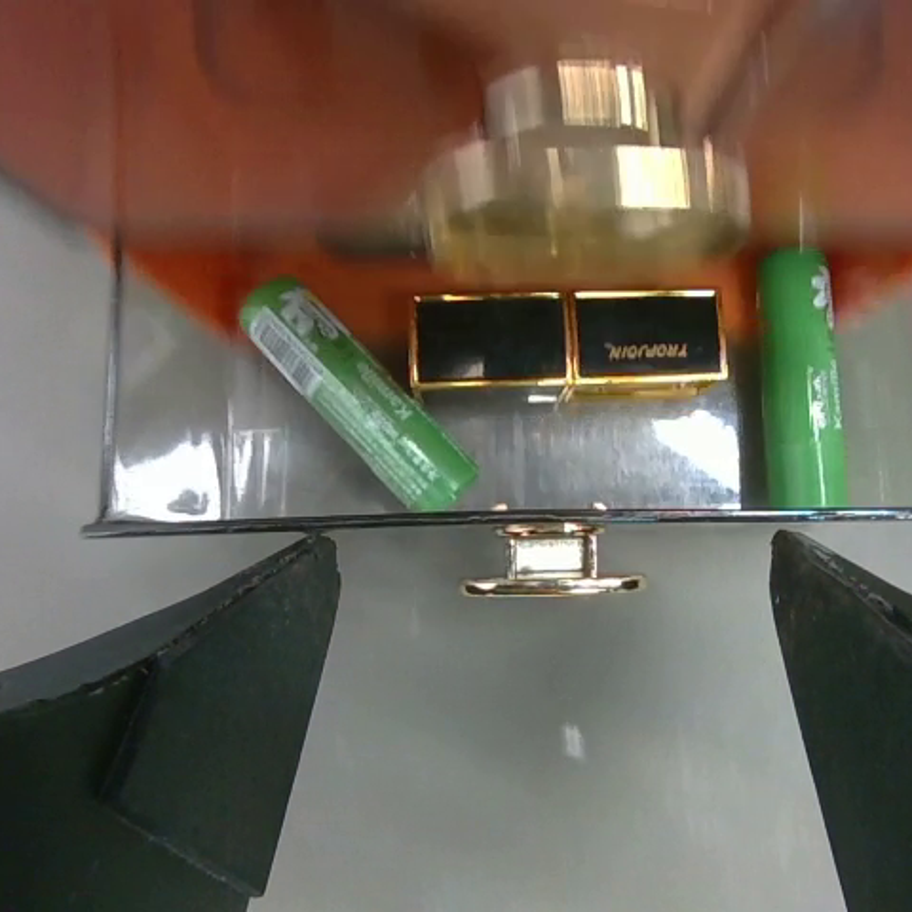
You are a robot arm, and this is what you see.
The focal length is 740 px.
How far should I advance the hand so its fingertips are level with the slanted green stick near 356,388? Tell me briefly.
About 4.5 centimeters, forward only.

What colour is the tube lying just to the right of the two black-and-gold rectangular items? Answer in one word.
Green

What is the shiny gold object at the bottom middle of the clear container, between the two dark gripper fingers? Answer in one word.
Knob

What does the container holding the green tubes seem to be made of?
It seems to be made of clear plastic.

